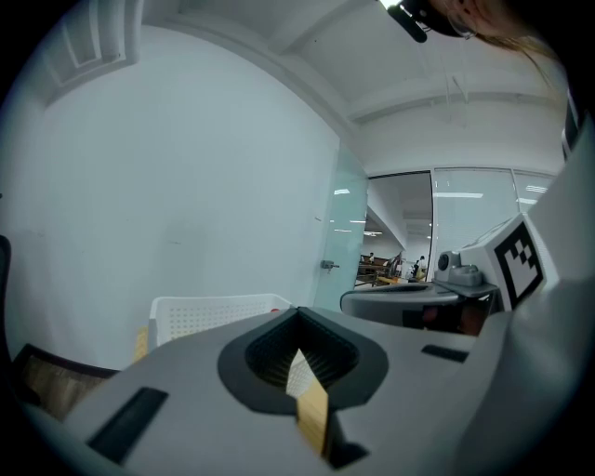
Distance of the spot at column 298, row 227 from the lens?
about 1.151 m

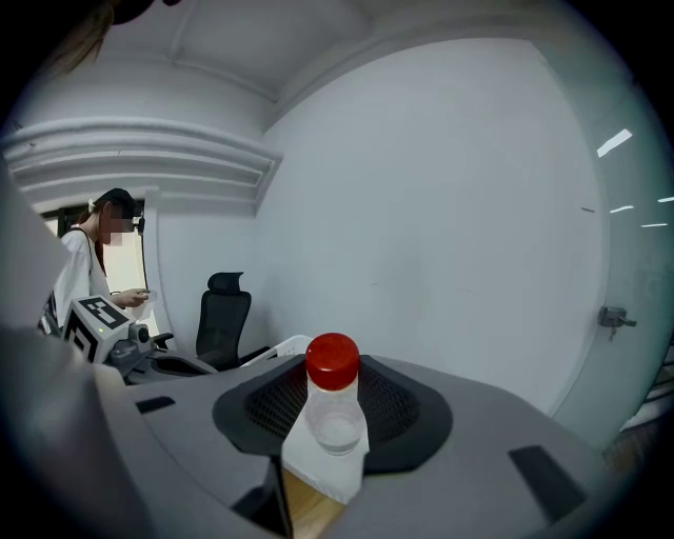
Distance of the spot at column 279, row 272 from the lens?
about 1.321 m

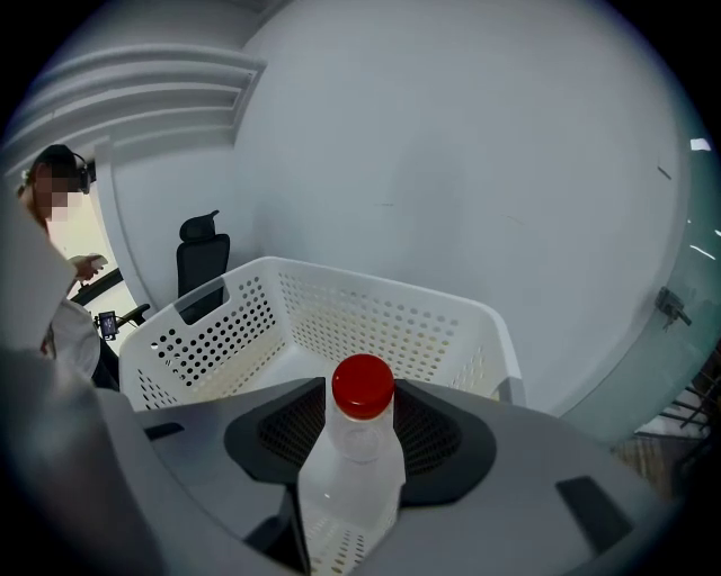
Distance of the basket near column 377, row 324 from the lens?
about 0.231 m

